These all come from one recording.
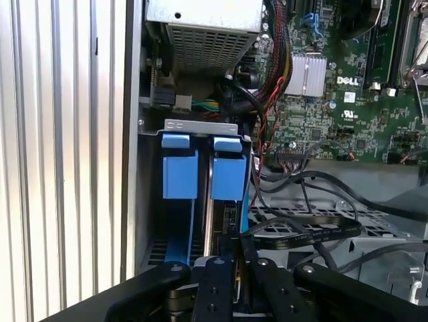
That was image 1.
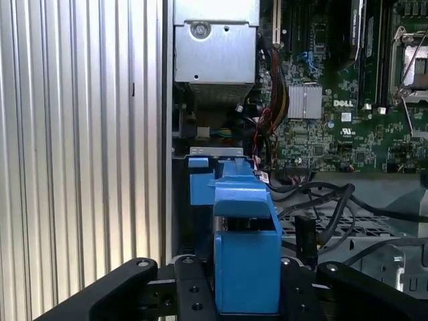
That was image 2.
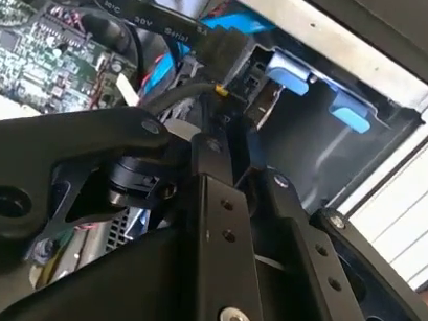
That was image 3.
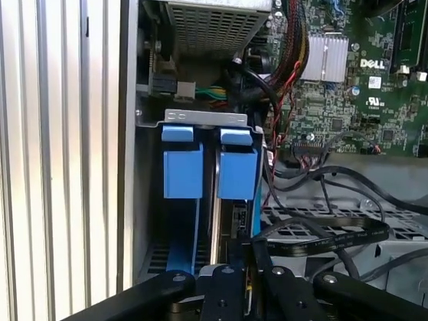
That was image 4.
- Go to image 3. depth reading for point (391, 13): 13 cm.
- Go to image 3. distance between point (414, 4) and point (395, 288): 9 cm.
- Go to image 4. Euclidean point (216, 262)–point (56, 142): 21 cm.
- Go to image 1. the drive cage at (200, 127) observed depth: 16 cm.
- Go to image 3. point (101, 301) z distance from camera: 7 cm.
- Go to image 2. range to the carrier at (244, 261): 10 cm.
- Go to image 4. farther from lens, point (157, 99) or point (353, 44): Point (353, 44).
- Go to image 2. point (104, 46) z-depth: 36 cm.
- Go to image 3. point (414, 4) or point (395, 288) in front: Point (395, 288).
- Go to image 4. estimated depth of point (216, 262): 18 cm.
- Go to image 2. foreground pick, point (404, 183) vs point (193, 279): Point (193, 279).
